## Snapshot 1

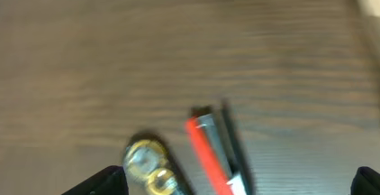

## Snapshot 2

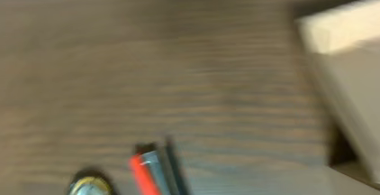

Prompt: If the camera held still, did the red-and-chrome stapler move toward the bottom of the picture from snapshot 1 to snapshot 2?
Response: yes

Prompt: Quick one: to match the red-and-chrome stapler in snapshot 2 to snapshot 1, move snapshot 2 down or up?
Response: up

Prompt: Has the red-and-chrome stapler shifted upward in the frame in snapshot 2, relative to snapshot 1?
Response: no

